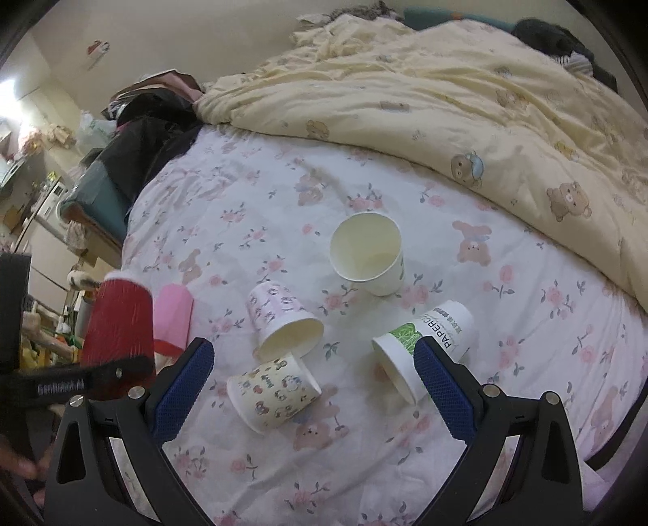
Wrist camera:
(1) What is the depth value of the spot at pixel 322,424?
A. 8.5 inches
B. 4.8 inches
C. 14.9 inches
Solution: A.
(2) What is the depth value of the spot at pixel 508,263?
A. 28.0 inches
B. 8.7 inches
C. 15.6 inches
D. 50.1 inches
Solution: B.
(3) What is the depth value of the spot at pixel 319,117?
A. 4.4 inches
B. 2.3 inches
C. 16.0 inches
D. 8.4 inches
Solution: C.
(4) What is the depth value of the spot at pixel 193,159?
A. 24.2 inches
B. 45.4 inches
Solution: A.
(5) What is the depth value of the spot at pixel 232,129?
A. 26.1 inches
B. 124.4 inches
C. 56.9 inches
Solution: A.
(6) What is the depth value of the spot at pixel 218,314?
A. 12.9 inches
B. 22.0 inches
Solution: A.
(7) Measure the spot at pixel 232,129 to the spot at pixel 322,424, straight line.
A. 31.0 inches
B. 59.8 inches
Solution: A.
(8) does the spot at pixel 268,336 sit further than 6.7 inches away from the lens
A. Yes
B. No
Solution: A.
